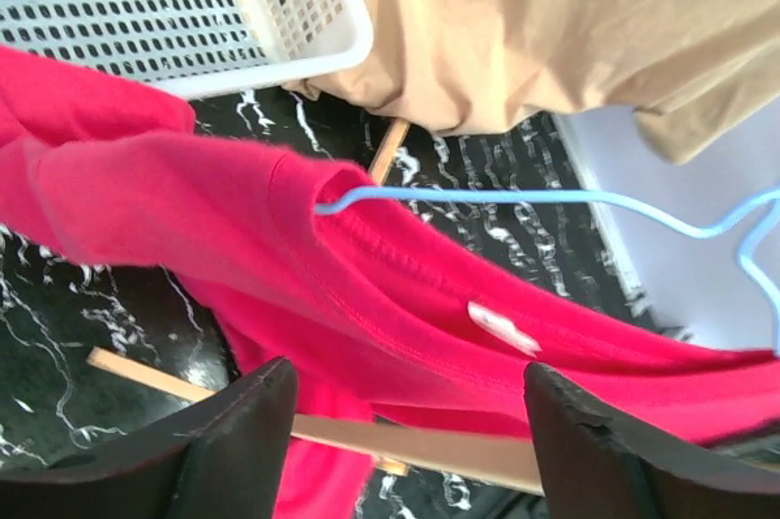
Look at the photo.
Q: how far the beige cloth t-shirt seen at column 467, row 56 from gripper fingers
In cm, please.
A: It measures 41.1 centimeters.
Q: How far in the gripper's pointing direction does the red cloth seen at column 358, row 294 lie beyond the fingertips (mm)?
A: Still 52 millimeters.
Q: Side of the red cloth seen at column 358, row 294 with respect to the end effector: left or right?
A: Left!
